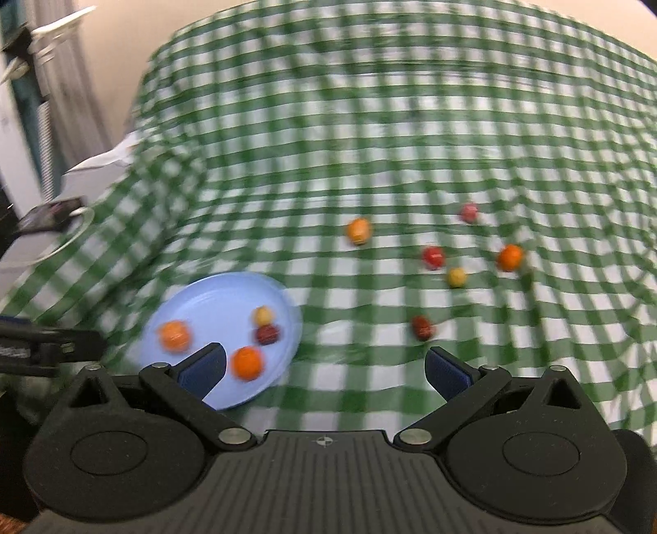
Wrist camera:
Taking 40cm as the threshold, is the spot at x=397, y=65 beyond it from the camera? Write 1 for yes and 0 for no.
1

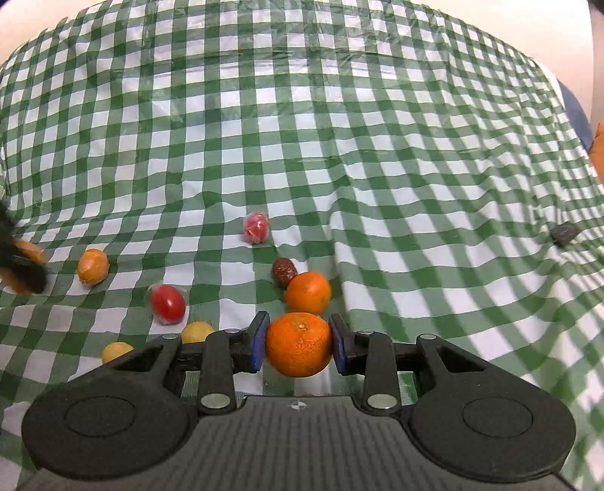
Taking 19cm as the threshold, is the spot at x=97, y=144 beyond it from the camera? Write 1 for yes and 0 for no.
1

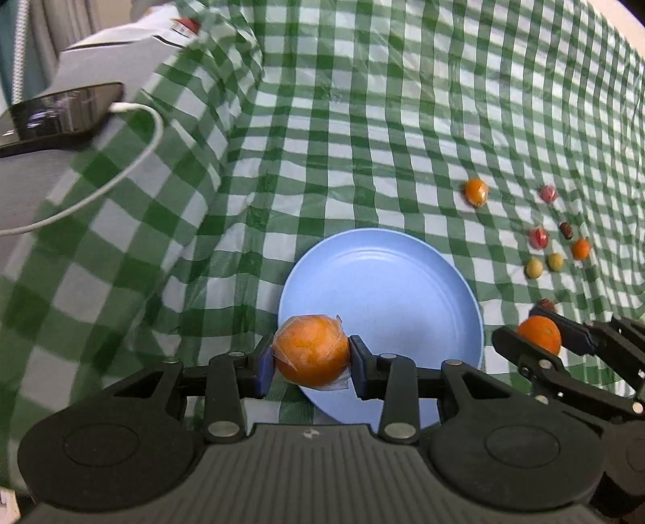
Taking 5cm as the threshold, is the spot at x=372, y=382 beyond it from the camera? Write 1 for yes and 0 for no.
1

